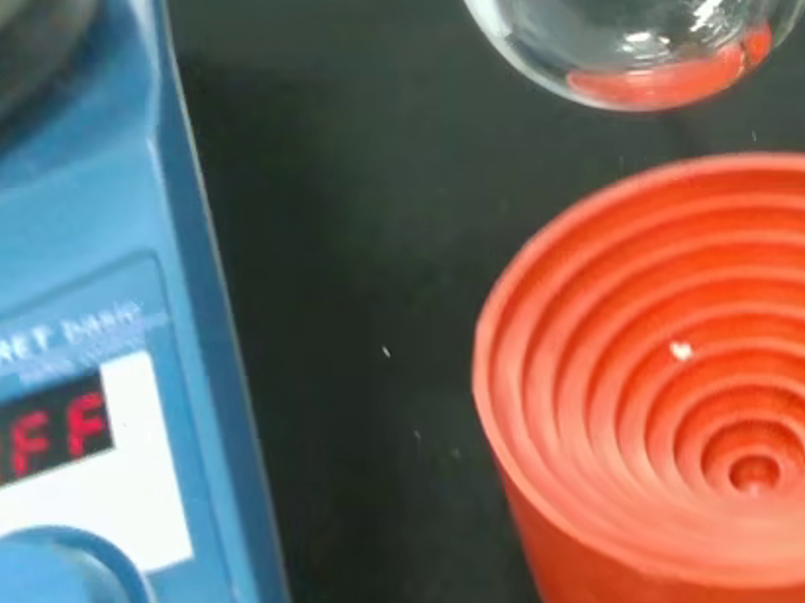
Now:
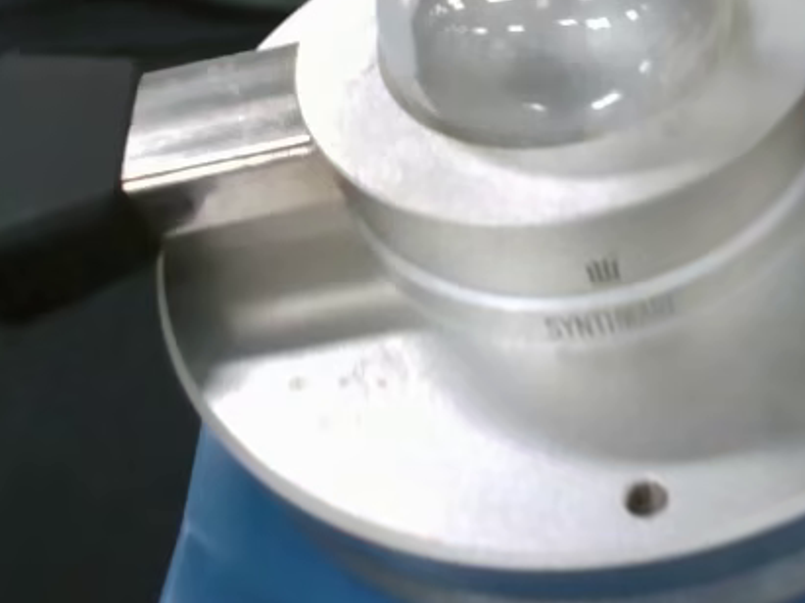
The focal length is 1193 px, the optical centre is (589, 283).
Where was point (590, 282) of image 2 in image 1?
out of view
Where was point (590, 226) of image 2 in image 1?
out of view
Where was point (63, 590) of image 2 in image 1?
out of view
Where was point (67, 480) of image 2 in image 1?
out of view
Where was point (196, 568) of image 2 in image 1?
out of view
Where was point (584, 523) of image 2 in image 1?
out of view
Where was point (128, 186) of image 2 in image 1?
out of view
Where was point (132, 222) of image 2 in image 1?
out of view
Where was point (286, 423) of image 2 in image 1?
out of view
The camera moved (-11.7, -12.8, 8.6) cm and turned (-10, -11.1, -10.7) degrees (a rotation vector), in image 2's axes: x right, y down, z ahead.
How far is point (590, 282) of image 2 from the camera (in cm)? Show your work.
In image 1: out of view, so can't triangulate
Estimated depth ≈ 16.0 cm
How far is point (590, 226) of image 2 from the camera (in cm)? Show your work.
In image 1: out of view, so can't triangulate
Estimated depth ≈ 15.2 cm
